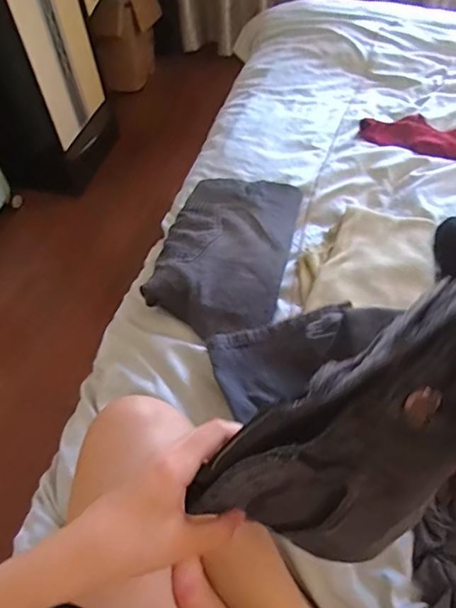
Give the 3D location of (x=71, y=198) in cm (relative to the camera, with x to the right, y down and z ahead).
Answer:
(-51.8, -34.9, 162.1)

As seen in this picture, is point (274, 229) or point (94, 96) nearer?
point (274, 229)

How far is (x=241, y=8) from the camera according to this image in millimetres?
1894

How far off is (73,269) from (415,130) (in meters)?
0.981

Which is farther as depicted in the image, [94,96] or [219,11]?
[219,11]

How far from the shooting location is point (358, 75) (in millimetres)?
1044

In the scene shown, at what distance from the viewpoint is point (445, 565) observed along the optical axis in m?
0.494

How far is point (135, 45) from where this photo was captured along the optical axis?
185.7cm

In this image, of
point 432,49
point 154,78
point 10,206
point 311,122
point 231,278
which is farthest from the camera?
point 154,78

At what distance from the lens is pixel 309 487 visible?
32.3 centimetres

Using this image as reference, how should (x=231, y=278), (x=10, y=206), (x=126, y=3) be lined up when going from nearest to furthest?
(x=231, y=278)
(x=10, y=206)
(x=126, y=3)

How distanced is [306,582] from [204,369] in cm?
26.1

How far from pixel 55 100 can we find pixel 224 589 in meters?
1.367

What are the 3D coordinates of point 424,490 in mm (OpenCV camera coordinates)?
(127, 120, 315)

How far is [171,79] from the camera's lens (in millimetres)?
2035

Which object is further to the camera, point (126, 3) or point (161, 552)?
point (126, 3)

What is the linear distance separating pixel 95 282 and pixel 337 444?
1.233m

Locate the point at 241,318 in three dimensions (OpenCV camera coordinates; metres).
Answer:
(0.019, 0.020, 0.659)

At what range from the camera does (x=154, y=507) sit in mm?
299

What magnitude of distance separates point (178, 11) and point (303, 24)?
100.8 cm

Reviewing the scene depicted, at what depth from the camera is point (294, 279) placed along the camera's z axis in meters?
0.722

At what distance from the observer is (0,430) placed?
1241mm

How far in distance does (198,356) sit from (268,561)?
0.812ft
